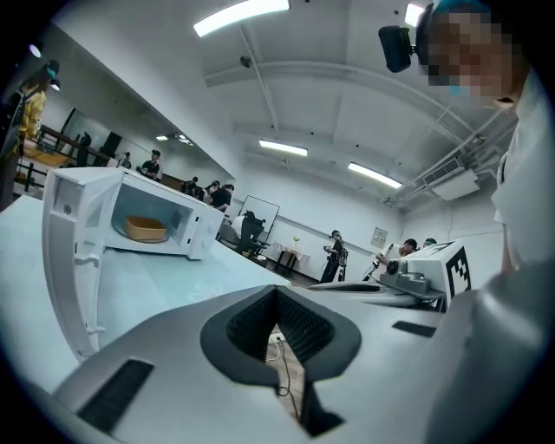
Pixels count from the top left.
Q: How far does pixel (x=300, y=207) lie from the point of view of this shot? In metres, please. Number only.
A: 3.819
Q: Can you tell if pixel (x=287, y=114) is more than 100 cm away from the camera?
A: Yes.
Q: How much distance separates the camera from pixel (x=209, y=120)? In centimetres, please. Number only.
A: 254.8
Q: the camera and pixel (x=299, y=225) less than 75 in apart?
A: No.
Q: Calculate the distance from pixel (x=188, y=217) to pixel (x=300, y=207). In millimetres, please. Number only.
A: 3520
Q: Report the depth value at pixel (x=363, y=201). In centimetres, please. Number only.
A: 348.5
